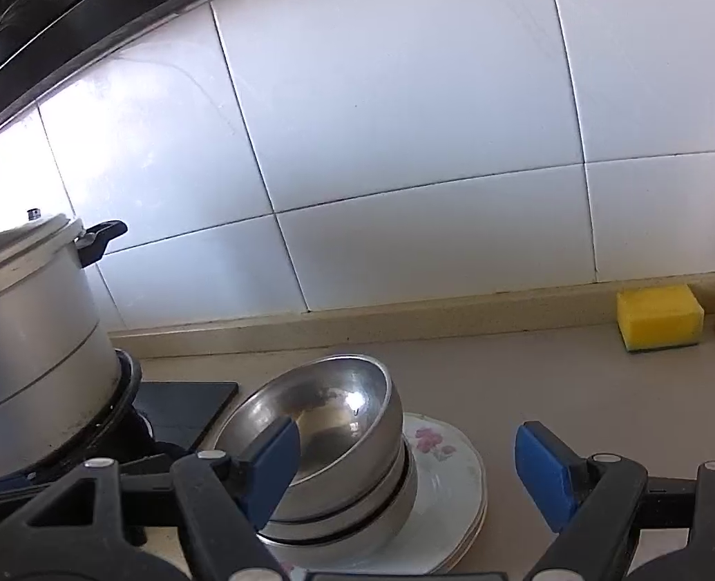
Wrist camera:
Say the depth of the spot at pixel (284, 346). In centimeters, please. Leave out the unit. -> 63.3
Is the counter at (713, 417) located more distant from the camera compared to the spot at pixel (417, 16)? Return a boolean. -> false
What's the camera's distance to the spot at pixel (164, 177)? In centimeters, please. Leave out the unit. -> 58.3
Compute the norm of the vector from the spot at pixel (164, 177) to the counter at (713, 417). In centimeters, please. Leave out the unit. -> 62.0
